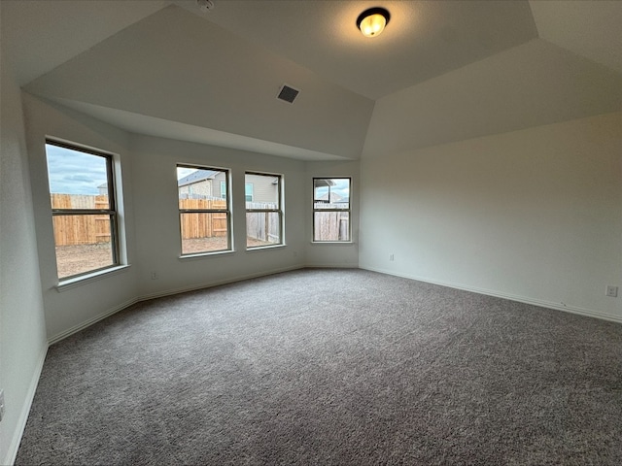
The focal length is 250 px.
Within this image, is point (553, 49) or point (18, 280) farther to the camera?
point (553, 49)

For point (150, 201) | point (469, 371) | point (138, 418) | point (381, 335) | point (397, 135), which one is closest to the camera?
point (138, 418)

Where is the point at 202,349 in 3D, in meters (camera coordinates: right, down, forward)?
(-1.01, 1.08, 2.35)

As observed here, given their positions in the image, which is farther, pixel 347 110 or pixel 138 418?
pixel 347 110

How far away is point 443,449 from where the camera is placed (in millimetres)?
1371

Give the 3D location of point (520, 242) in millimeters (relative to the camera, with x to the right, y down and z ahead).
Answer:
(2924, 129, 3523)

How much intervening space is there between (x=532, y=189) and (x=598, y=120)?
3.03 ft

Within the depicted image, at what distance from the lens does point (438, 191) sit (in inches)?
168

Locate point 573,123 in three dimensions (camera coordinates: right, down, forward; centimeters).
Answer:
(317, -132, 305)

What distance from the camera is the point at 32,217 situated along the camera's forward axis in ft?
7.28

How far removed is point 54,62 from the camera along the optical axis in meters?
2.01

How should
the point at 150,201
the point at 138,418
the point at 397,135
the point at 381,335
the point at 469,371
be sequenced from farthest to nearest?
the point at 397,135 → the point at 150,201 → the point at 381,335 → the point at 469,371 → the point at 138,418

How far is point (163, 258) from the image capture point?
3732 mm

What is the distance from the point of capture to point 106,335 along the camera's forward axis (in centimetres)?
257

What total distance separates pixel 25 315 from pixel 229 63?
2689 mm

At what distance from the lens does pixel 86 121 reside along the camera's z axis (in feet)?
8.93

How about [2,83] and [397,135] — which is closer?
[2,83]

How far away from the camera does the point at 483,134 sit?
369cm

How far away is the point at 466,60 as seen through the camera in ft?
8.83

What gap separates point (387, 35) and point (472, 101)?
166 centimetres

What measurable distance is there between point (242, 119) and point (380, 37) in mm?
1816

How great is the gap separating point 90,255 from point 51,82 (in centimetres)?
179

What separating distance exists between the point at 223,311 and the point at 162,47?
2811 mm
